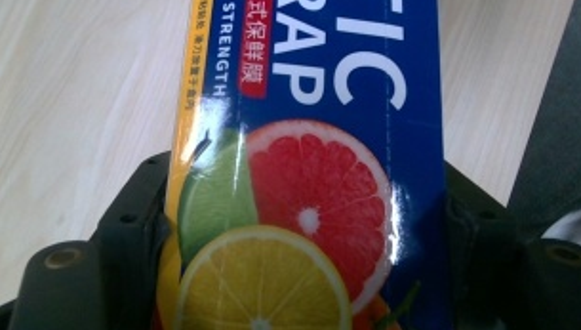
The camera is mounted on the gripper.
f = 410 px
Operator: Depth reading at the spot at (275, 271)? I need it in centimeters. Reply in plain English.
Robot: I'd estimate 7.5 cm.
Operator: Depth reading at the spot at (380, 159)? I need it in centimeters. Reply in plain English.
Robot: I'd estimate 8.4 cm.
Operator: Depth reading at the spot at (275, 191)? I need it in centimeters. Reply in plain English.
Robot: I'd estimate 7.9 cm.
